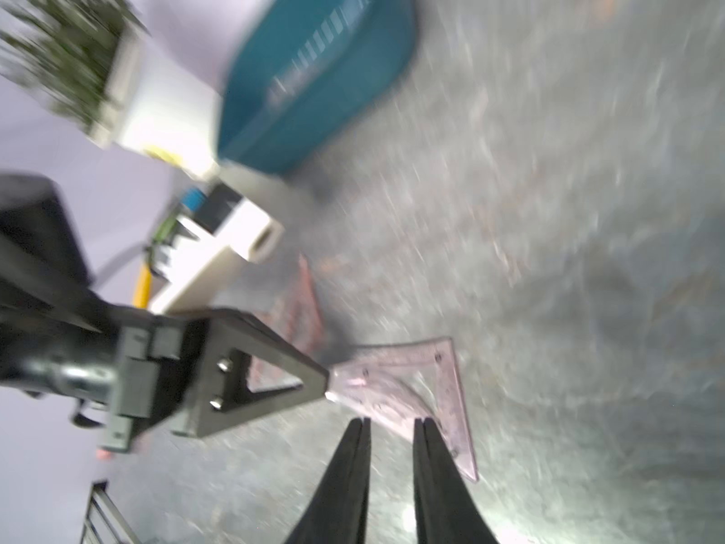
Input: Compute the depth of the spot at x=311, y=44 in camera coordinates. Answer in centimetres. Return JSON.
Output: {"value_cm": 33.8}
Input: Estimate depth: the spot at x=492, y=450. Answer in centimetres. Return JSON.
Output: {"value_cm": 15.6}
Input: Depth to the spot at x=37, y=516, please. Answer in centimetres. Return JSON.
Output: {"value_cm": 57.2}
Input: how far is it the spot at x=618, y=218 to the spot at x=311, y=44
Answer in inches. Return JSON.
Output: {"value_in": 13.5}
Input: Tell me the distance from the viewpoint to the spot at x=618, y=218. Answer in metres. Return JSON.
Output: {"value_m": 0.136}
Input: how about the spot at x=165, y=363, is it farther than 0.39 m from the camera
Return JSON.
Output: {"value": false}
